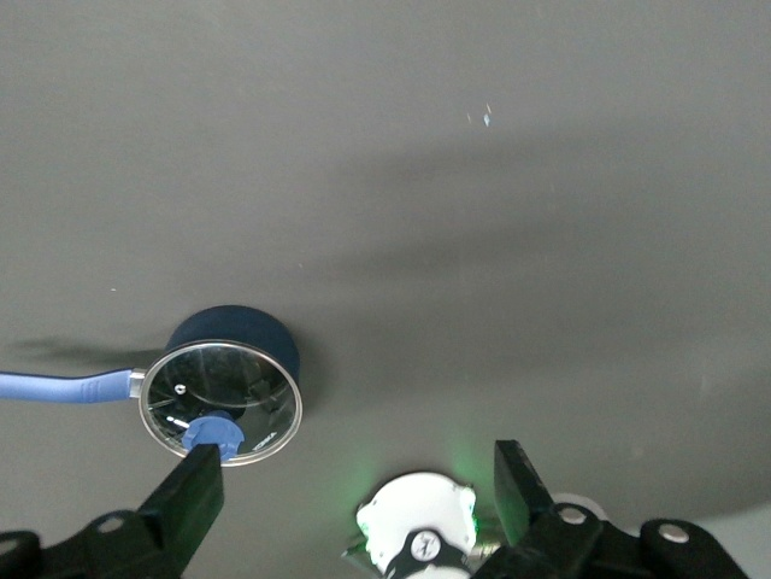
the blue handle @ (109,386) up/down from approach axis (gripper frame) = down by 0.066 m
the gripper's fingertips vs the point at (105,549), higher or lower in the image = higher
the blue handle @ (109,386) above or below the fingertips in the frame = above
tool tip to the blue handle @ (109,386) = 0.445 m
